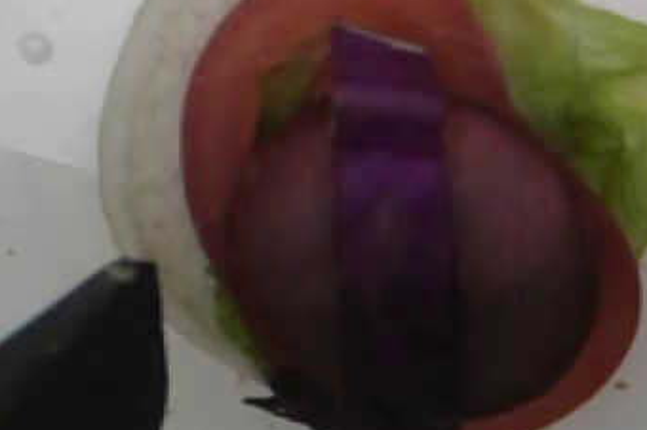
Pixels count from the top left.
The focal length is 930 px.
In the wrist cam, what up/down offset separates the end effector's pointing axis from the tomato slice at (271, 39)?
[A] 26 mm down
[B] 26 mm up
B
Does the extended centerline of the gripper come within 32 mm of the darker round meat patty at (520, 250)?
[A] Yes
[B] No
A
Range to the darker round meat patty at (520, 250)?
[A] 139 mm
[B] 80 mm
A
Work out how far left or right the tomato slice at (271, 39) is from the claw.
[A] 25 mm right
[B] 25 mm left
B
